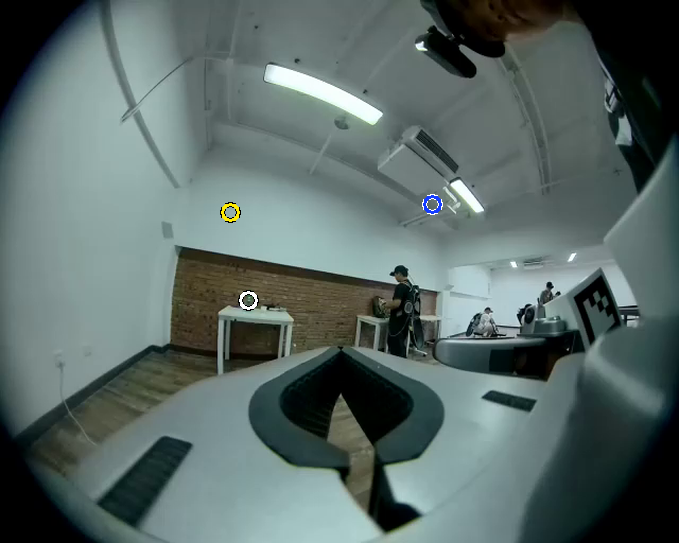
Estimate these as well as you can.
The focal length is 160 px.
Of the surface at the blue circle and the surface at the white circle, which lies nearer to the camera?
the surface at the white circle
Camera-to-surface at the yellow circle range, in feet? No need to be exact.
6 feet
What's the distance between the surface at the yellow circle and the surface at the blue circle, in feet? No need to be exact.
13 feet
